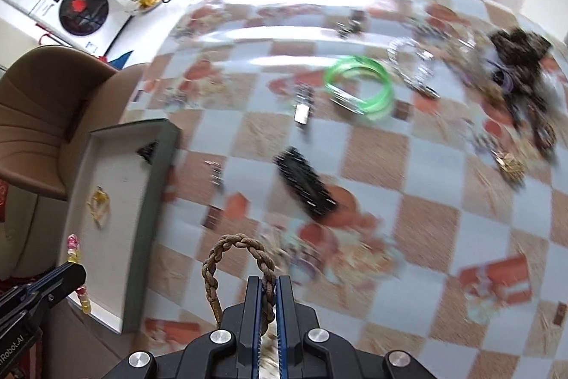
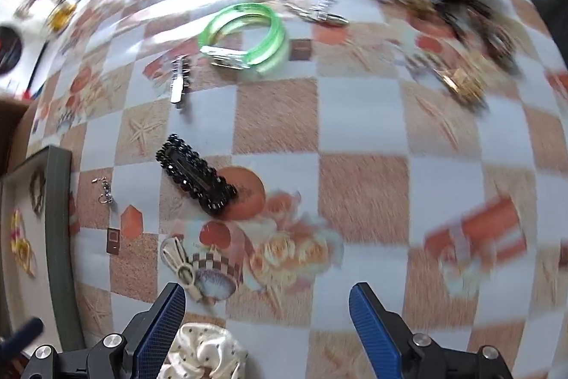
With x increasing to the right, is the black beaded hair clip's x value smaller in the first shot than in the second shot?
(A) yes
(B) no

(B) no

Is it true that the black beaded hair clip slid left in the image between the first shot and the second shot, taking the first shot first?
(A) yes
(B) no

(A) yes

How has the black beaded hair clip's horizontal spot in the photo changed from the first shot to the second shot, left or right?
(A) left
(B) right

(A) left

